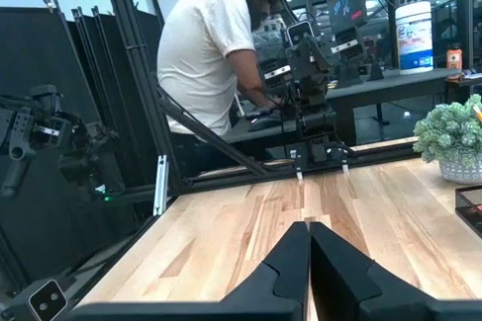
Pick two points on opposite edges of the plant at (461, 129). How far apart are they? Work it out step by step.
Physical size ~ 10.1 cm
Edges: (442, 105), (480, 154)
Size in the image = sqrt((480 - 442)**2 + (154 - 105)**2) = 62 px
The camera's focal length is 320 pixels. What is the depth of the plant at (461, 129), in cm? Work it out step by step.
Depth = focal length * physical size / size in the image = 320 * 10.1 / 62 = 52.1 cm
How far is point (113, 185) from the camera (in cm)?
86.0
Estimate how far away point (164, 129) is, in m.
0.735
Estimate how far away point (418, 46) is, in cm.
104.5
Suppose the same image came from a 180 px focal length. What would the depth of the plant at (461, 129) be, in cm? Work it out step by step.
Depth = focal length * physical size / size in the image = 180 * 10.1 / 62 = 29.3 cm
